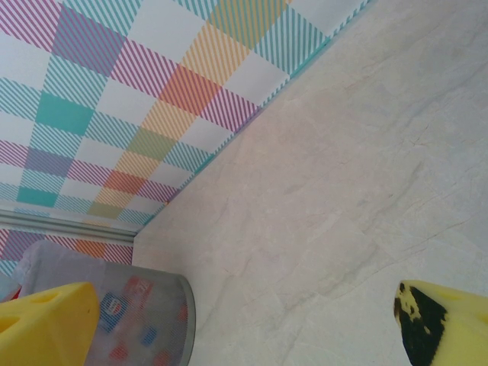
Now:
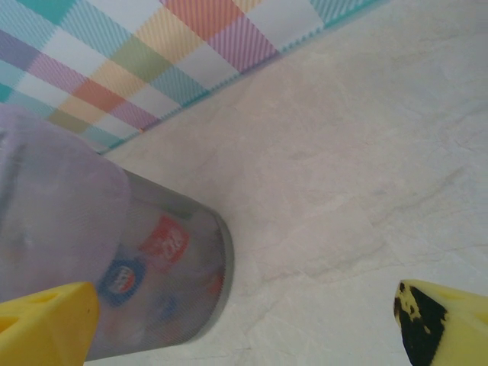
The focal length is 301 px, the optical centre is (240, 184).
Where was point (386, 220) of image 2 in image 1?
[374, 225]
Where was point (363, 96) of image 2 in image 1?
[330, 124]
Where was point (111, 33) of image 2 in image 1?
[123, 130]
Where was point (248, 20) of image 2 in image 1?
[226, 90]
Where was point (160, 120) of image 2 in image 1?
[179, 190]
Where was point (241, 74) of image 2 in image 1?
[235, 133]
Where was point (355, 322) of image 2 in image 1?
[371, 328]
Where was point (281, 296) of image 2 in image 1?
[304, 320]
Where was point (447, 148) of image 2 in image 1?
[405, 148]
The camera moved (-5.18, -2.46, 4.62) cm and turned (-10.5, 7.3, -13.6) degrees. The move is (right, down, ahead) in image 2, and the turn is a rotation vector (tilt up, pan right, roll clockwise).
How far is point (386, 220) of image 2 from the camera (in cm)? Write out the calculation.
Same point in image 1: (374, 225)
Lens distortion: small
With the camera's turn undone = (374, 225) rotated by (10.5, -7.3, 13.6) degrees = (323, 194)
Disparity in x = 323 − 386 = -63 px
Pixels from centre = 323 − 240 = 83 px
Depth = (focal length × move right − pixels from centre × move ahead) ÷ disparity = (301 × (-5.18) − 83 × 4.62) ÷ (-63) = (-1559.18 − 383.46) ÷ (-63) = -1942.64 ÷ (-63) = 30.8 cm
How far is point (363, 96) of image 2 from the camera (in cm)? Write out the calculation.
Same point in image 1: (330, 124)
Lens distortion: small
With the camera's turn undone = (330, 124) rotated by (10.5, -7.3, 13.6) degrees = (311, 87)
Disparity in x = 311 − 363 = -52 px
Pixels from centre = 311 − 240 = 71 px
Depth = (focal length × move right − pixels from centre × move ahead) ÷ disparity = (301 × (-5.18) − 71 × 4.62) ÷ (-52) = (-1559.18 − 328.02) ÷ (-52) = -1887.2 ÷ (-52) = 36.3 cm
